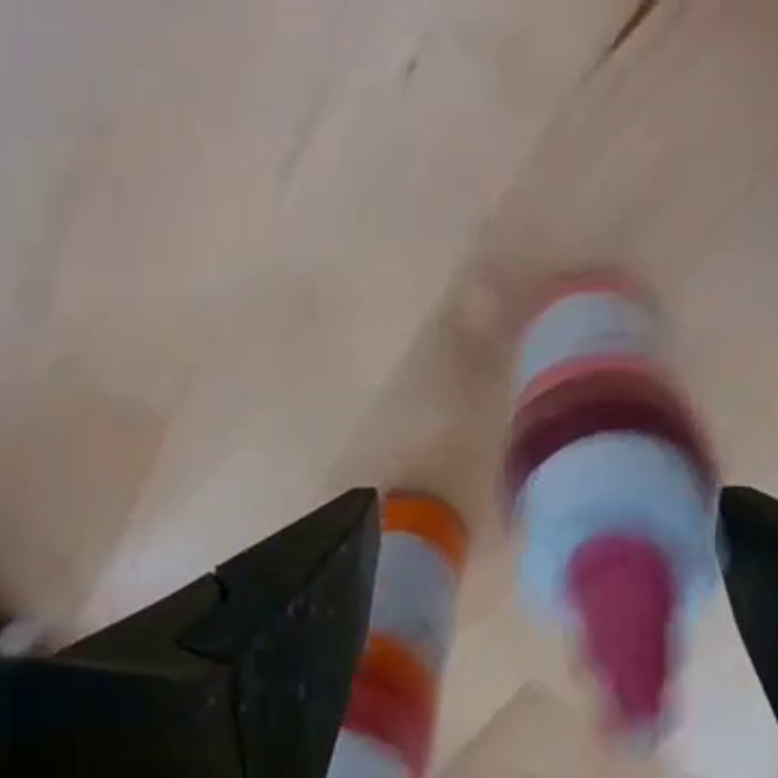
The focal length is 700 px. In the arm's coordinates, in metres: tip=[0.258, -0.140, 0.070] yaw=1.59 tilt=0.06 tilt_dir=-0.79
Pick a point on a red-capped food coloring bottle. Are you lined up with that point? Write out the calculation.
Red-capped food coloring bottle: at (612, 476)
Where the gripper would land: (527, 518)
Offset right in the picture ≈ 0.012 m
Offset up in the picture ≈ 0.009 m
Picture right, in the arm's axes = (cos(yaw), sin(yaw)) = (cos(1.59), sin(1.59)) = (-0.019, 1.000)
Picture up, in the arm's axes = (-sin(yaw), cos(yaw)) = (-1.000, -0.019)
Move = offset right · picture right + offset up · picture up = 0.012 · (-0.019, 1.000) + 0.009 · (-1.000, -0.019) = (-0.009, 0.012) m
New position = tip + move = (0.258, -0.140) + (-0.009, 0.012) = (0.249, -0.128) m
Distance to move = √((-0.009)² + 0.012²) = 0.015 m
Lined up (within 0.02 m)? 0.015 < 0.02, so yes
